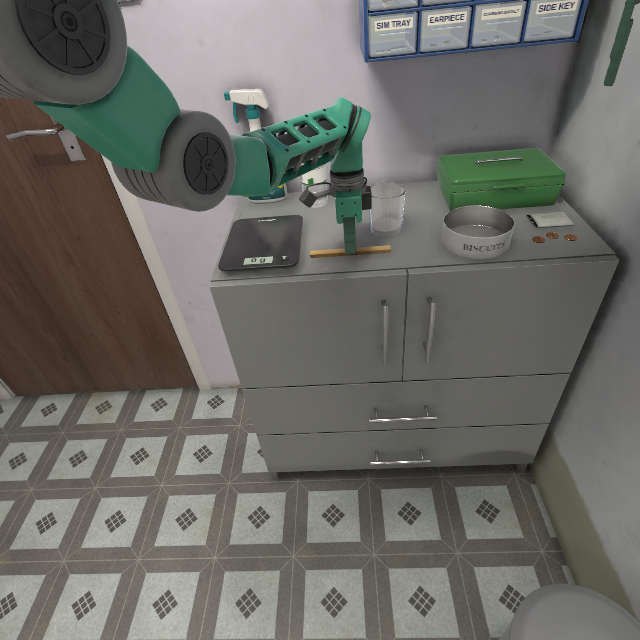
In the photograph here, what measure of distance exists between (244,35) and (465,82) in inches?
20.15

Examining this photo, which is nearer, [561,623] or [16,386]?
[561,623]

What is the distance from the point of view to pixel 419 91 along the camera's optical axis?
1.01 m

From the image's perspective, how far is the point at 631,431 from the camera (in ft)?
2.76

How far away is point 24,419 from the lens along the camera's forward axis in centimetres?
169.1

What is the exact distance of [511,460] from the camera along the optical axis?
4.151 feet

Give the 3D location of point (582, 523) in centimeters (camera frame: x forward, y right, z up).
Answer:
(104.7, 64.3, -49.8)

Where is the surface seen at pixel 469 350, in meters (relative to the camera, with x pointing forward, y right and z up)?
(0.972, 0.340, -0.069)

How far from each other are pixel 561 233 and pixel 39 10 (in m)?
0.92

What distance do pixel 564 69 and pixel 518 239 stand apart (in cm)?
43.4

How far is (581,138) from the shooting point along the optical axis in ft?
3.13

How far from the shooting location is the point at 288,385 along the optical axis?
3.479 ft

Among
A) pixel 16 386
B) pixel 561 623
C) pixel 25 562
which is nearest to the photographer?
pixel 561 623

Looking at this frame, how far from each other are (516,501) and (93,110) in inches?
55.09

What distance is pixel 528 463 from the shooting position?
135.8cm

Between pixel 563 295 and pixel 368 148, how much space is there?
58.3 centimetres

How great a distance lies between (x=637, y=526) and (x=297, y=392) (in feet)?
2.47

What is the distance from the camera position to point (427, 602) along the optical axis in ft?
3.61

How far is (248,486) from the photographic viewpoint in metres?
1.39

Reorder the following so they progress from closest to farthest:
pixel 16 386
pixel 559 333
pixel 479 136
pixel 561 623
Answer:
pixel 561 623 → pixel 559 333 → pixel 479 136 → pixel 16 386

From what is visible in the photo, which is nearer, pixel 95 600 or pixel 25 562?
pixel 95 600

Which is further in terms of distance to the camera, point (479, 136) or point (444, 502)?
point (444, 502)

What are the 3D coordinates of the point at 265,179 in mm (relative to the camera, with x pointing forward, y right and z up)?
(550, -70, 181)
